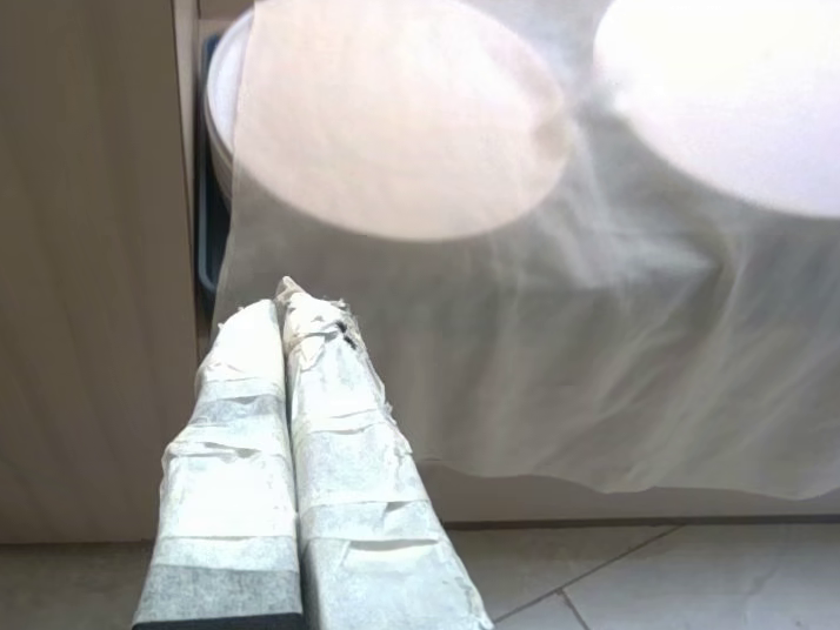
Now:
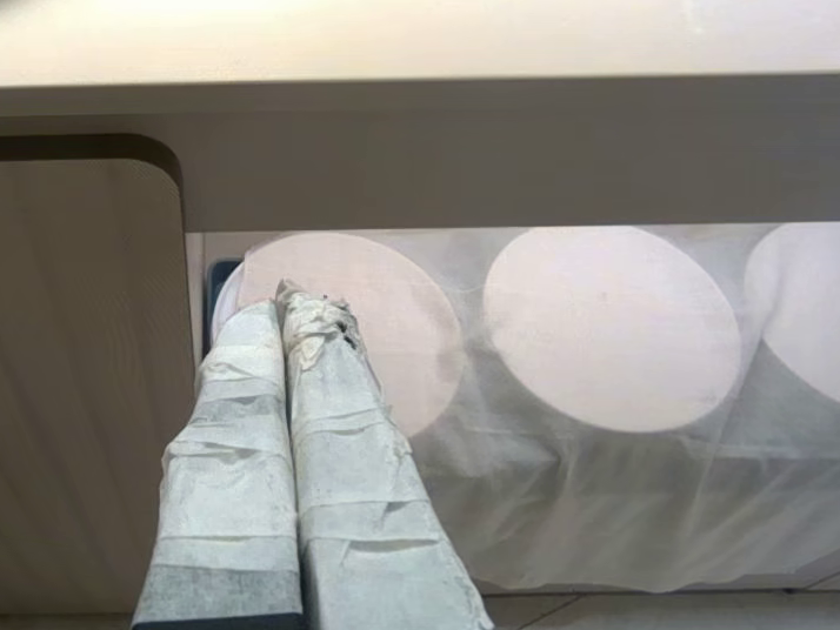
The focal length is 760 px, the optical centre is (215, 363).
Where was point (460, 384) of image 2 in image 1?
[570, 161]
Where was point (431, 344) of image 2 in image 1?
[522, 119]
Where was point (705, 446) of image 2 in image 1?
out of view
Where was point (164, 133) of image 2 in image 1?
out of view
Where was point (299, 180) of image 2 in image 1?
out of view
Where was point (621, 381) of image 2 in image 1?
[811, 152]
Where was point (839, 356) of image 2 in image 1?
out of view
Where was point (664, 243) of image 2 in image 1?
out of view
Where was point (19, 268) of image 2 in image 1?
out of view
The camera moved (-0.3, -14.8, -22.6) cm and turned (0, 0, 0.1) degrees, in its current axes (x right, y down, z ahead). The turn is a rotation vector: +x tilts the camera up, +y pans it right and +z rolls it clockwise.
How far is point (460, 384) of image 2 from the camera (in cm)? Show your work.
In image 1: (570, 161)
Lens distortion: small
With the camera's turn undone = (570, 161) rotated by (0, 0, -0.1) degrees = (570, 160)
Shift in y = 160 − 384 = -224 px
Pixels from centre = 160 − 363 = -203 px
Depth = (focal length × move down − pixels from centre × move ahead) ÷ shift = (760 × (-14.8) − (-203) × (-22.6)) ÷ (-224) = (-11248 − 4587.8) ÷ (-224) = -15835.8 ÷ (-224) = 70.7 cm
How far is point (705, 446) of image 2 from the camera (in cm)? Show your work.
In image 1: out of view, so can't triangulate
Estimated depth ≈ 67.4 cm
